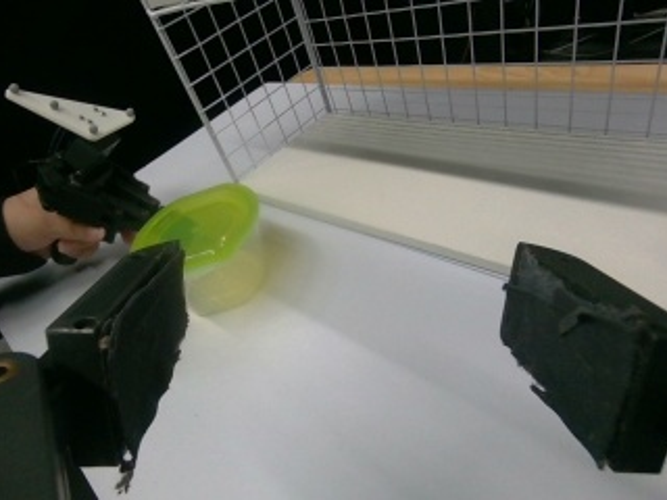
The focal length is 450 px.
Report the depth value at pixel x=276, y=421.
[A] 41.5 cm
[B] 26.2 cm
B
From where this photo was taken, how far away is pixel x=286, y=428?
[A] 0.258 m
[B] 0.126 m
A
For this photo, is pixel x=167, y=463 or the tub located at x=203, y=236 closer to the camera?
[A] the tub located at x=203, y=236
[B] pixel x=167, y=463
B
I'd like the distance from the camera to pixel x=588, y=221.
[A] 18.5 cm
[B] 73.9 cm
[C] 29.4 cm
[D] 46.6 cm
C
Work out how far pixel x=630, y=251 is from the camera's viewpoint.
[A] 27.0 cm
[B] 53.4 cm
A
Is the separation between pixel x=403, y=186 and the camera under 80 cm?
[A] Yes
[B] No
A
